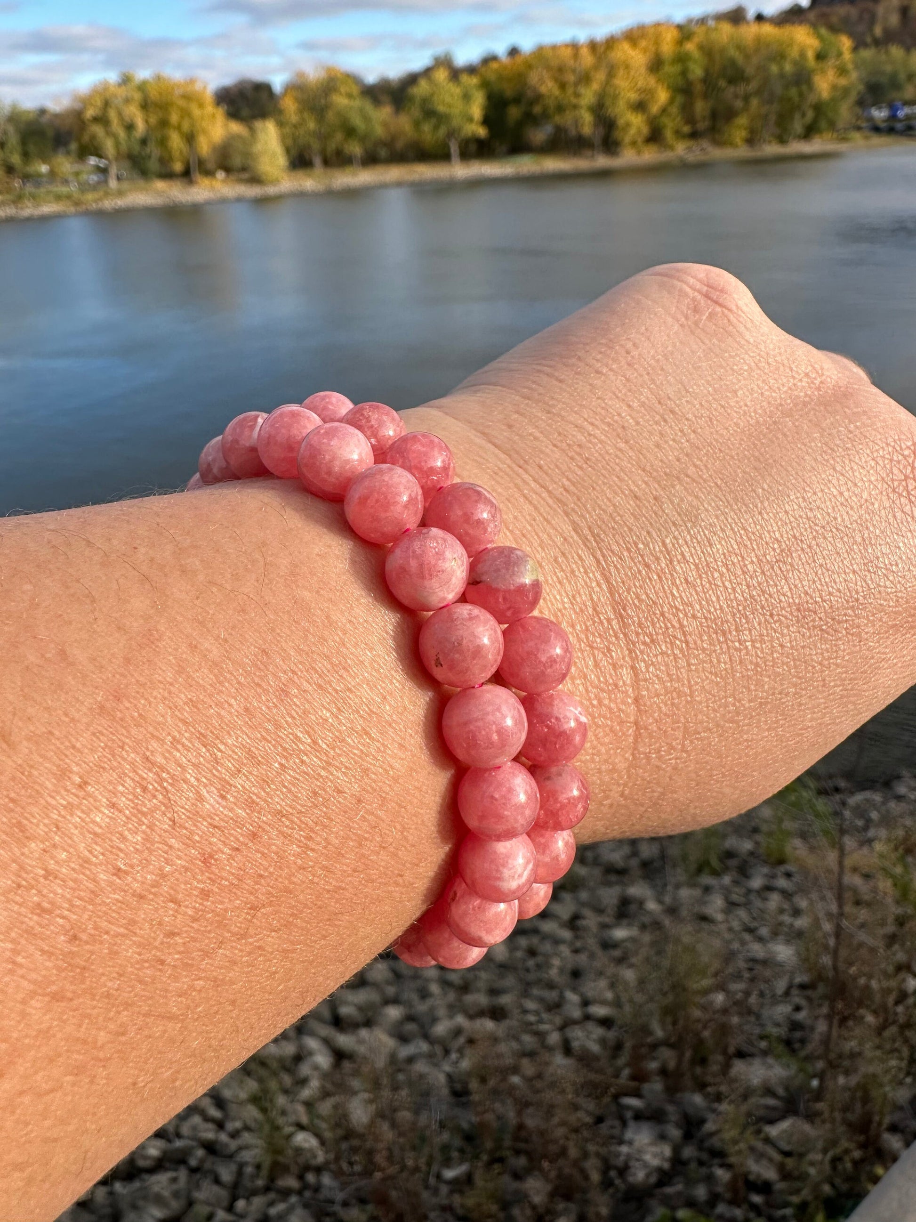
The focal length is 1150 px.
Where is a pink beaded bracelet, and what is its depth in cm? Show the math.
Pixel: (447, 650)
Endpoints: (344, 396), (545, 904)
Size in pixels = √((545 - 344)² + (904 - 396)²) = 546 px
Physical size ≈ 5.9 cm
Distance from the camera = focal length × physical size / size in pixels = 1150 × 5.9 / 546 = 12.4 cm
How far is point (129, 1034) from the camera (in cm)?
10.5
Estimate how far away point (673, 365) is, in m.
0.164
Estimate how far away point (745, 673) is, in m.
0.148
